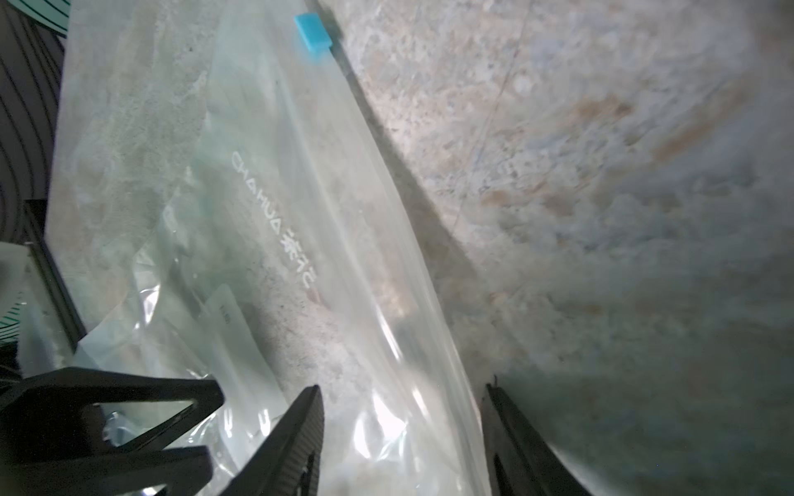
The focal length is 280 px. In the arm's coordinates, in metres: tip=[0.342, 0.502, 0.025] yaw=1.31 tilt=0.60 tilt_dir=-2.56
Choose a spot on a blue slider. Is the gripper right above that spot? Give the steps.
Blue slider: at (313, 36)
Where the gripper would land: (421, 385)
Offset right in the picture: about -0.037 m
Offset up in the picture: about 0.120 m
Picture right, in the arm's axes = (cos(yaw), sin(yaw)) = (cos(1.31), sin(1.31)) = (0.258, 0.966)
Picture up, in the arm's axes = (-sin(yaw), cos(yaw)) = (-0.966, 0.258)
Move = offset right * picture right + offset up * picture up = -0.037 * (0.258, 0.966) + 0.120 * (-0.966, 0.258) = (-0.125, -0.005) m
New position = tip + move = (0.342, 0.502) + (-0.125, -0.005) = (0.217, 0.497) m
Distance to move = sqrt((-0.125)^2 + (-0.005)^2) = 0.125 m
Lined up (within 0.02 m)? 0.125 >= 0.02, so no
